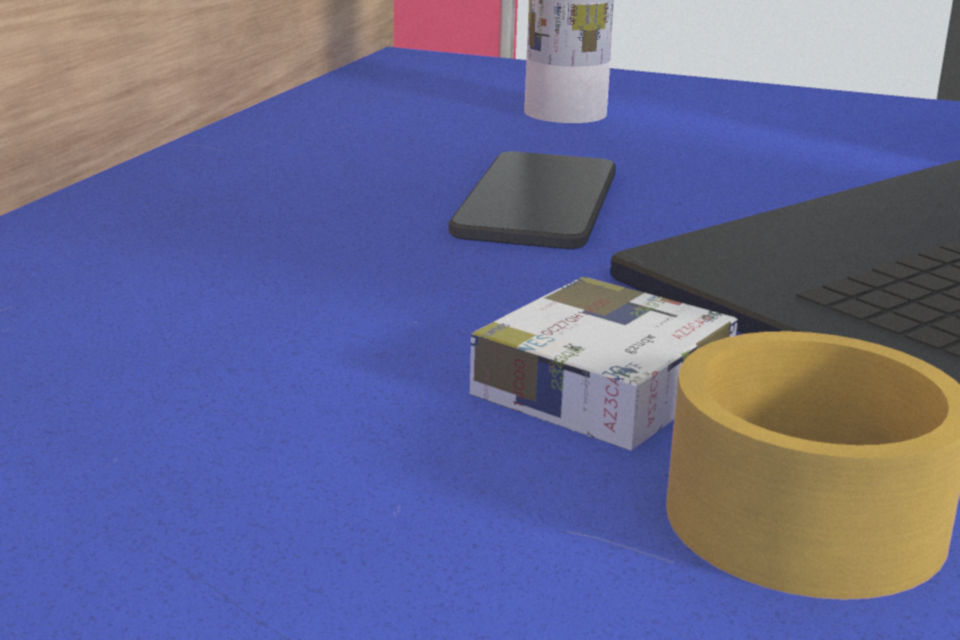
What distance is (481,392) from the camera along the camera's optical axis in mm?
505

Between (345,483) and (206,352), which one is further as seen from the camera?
(206,352)

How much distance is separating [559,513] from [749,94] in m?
0.66

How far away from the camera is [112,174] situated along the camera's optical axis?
0.77 metres

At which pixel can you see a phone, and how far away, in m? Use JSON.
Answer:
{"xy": [535, 201], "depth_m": 0.718}

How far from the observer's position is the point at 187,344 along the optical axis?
54.7 centimetres

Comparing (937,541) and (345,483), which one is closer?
(937,541)

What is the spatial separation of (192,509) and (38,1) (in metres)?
0.39

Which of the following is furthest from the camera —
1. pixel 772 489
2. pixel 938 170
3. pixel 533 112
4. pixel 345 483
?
pixel 533 112

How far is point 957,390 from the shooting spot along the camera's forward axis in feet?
1.35

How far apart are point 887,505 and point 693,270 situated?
0.25m

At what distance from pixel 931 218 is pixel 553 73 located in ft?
1.01

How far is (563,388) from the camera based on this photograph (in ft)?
1.57

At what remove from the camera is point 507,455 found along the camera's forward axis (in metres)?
0.47

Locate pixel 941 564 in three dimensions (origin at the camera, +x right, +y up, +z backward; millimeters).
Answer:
(144, -76, -404)

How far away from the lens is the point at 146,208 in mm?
714

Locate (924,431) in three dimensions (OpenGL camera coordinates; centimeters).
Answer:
(14.6, -3.7, -42.5)

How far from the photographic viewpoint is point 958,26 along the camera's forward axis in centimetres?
255.0
